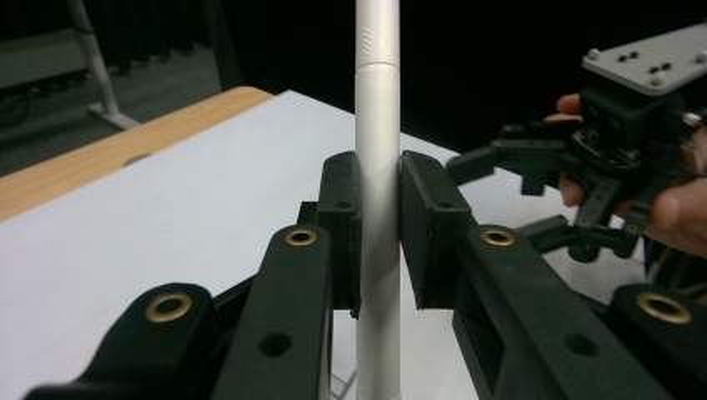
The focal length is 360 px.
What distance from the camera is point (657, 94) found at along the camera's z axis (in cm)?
19.3

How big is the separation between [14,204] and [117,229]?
0.129m

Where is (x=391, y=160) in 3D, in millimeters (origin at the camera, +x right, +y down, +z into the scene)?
(10, -10, 93)

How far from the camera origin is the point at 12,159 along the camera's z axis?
1.405m

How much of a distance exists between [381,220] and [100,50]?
246.9 centimetres

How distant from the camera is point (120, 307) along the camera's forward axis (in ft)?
0.861

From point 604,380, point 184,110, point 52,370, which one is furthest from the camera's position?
point 184,110

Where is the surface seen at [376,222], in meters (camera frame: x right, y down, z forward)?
(0.006, 0.006, 0.094)

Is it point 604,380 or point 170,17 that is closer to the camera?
point 604,380

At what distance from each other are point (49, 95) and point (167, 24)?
78.4 centimetres

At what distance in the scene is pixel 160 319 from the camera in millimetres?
55

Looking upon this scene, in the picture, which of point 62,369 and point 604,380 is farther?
point 62,369

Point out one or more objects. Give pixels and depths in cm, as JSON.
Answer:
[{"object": "white pen", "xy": [377, 167], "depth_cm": 9.3}]

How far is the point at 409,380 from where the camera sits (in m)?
0.245

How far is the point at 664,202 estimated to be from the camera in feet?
0.643

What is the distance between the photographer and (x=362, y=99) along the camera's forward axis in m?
0.095

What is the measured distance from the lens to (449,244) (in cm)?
7.8

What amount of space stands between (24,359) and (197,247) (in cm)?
12.7
